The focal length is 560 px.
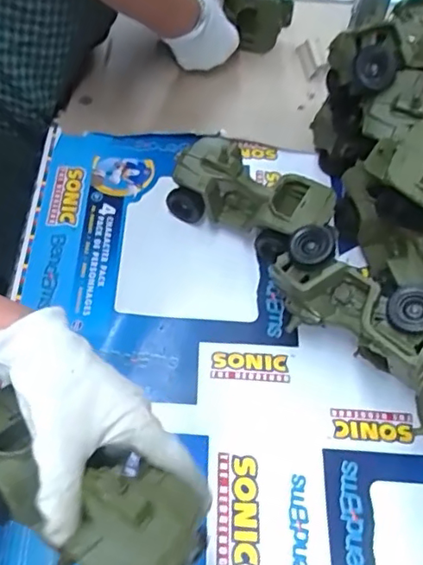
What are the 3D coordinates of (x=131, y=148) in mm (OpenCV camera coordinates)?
(-102, -168, 702)

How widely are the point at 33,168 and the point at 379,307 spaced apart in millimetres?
505

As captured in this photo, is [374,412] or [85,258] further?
[85,258]

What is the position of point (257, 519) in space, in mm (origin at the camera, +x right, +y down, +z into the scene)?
(40, 211, 489)

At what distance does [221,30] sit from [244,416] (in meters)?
0.495

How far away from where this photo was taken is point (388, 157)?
1.823 ft

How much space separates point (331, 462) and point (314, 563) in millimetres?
89

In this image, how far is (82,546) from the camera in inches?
11.91

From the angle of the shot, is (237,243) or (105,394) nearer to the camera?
(105,394)

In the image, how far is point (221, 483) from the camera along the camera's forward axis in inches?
19.78

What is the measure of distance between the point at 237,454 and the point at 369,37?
441 millimetres

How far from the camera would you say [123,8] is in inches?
23.27

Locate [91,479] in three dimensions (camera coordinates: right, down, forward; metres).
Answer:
(-0.073, 0.120, 0.329)

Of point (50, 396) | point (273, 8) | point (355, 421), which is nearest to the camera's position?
point (50, 396)

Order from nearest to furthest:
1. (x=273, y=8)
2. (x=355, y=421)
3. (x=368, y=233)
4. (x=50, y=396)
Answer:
(x=50, y=396) < (x=355, y=421) < (x=368, y=233) < (x=273, y=8)

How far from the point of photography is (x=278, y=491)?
19.82 inches

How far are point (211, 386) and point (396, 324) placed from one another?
18.2cm

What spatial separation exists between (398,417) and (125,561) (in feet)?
1.101

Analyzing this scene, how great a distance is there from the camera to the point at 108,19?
2.237ft

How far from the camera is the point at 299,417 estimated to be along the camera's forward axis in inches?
21.25

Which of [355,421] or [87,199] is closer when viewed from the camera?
[355,421]

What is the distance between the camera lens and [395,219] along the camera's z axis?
589 millimetres

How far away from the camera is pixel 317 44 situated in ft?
2.566
